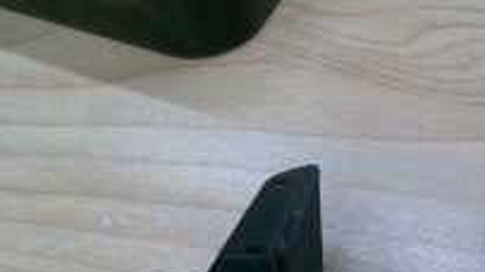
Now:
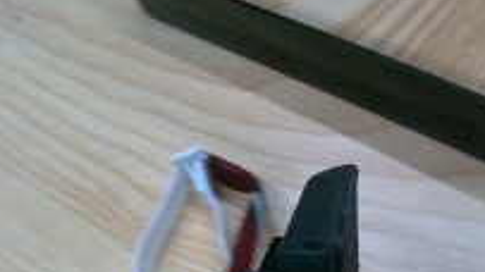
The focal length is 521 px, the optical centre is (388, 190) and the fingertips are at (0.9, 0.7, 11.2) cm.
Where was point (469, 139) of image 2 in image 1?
[152, 31]
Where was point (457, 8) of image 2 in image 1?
out of view
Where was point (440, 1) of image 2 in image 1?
out of view
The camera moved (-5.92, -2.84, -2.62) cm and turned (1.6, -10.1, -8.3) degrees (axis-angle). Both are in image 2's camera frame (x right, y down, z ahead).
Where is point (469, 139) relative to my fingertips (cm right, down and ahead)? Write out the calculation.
Match in image 1: (152, 31)
Lens distortion: small
With the camera's turn undone = (152, 31) rotated by (-1.6, 10.1, 8.3) degrees = (279, 31)
Parallax in x = 279 − 469 = -190 px
Pixels from centre = 279 − 388 = -109 px
Depth = (focal length × move right − pixels from centre × move ahead) ÷ parallax = (521 × (-5.92) − (-109) × (-2.62)) ÷ (-190) = (-3084.32 − 285.58) ÷ (-190) = -3369.9 ÷ (-190) = 17.7 cm
Right of the camera = (x − centre x) × depth ÷ focal length = (469 − 388) × 17.7 ÷ 521 = 2.8 cm
Down from the camera = (y − centre y) × depth ÷ focal length = (139 − 190) × 17.7 ÷ 521 = -1.7 cm
Offset = (right, down, depth) − fingertips = (2.8, -1.7, 17.7) − (0.9, 0.7, 11.2) = (1.9, -2.4, 6.5) cm
Is that point where the fingertips would close? no
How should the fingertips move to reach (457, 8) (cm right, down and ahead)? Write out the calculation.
Match in image 1: out of view, so can't triangulate
Depth by eye ≈ 20.1 cm
Right of the camera = (x − centre x) × depth ÷ focal length = (457 − 388) × 20.1 ÷ 521 = 2.7 cm
Down from the camera = (y − centre y) × depth ÷ focal length = (8 − 190) × 20.1 ÷ 521 = -7.0 cm
Offset = (right, down, depth) − fingertips = (2.7, -7.0, 20.1) − (0.9, 0.7, 11.2) = (1.8, -7.7, 8.9) cm
Is that point where the fingertips would close? no
